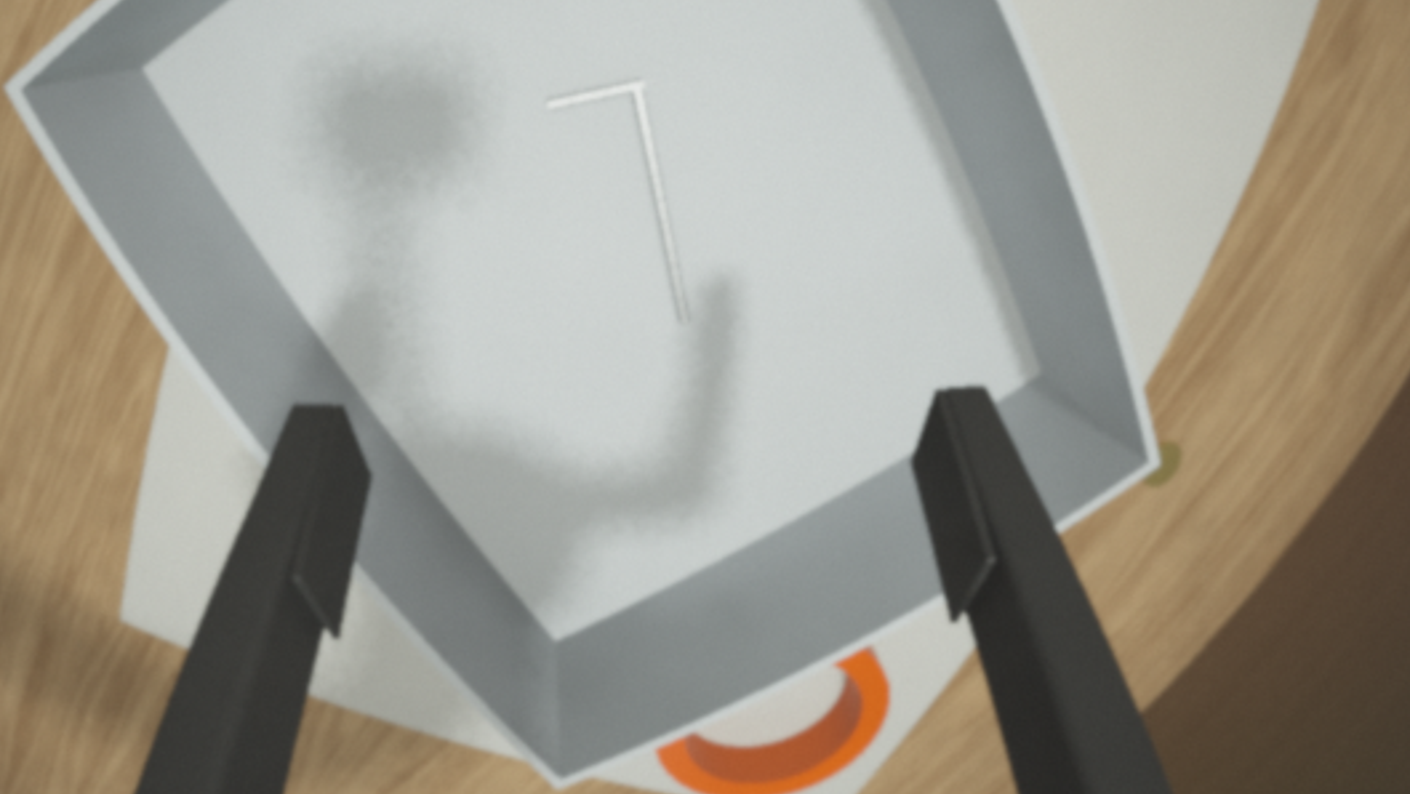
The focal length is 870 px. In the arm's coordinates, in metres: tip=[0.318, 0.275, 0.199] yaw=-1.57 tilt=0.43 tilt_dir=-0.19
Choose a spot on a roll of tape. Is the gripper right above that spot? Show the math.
Roll of tape: pixel (792, 752)
Going straight down, the gripper lands at: (598, 245)
Error right in the picture ~ 0.078 m
Error up in the picture ~ -0.234 m
Picture right, in the arm's axes = (cos(yaw), sin(yaw)) = (cos(-1.57), sin(-1.57)) = (0.001, -1.000)
Picture up, in the arm's axes = (-sin(yaw), cos(yaw)) = (1.000, 0.001)
Move = error right * picture right + error up * picture up = 0.078 * (0.001, -1.000) + (-0.234) * (1.000, 0.001) = (-0.234, -0.078) m
Goal = tip + move = (0.318, 0.275) + (-0.234, -0.078) = (0.084, 0.197) m
Distance to move = sqrt((-0.234)**2 + (-0.078)**2) = 0.247 m
Lined up (within 0.02 m)? 0.247 >= 0.02, so no
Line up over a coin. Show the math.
Coin: pixel (1168, 464)
Going straight down, the gripper lands at: (598, 245)
Error right in the picture ~ 0.250 m
Error up in the picture ~ -0.109 m
Picture right, in the arm's axes = (cos(yaw), sin(yaw)) = (cos(-1.57), sin(-1.57)) = (0.001, -1.000)
Picture up, in the arm's axes = (-sin(yaw), cos(yaw)) = (1.000, 0.001)
Move = error right * picture right + error up * picture up = 0.250 * (0.001, -1.000) + (-0.109) * (1.000, 0.001) = (-0.109, -0.250) m
Goal = tip + move = (0.318, 0.275) + (-0.109, -0.250) = (0.209, 0.025) m
Distance to move = sqrt((-0.109)**2 + (-0.250)**2) = 0.273 m
Lined up before the move (within 0.02 m)? 0.273 >= 0.02, so no
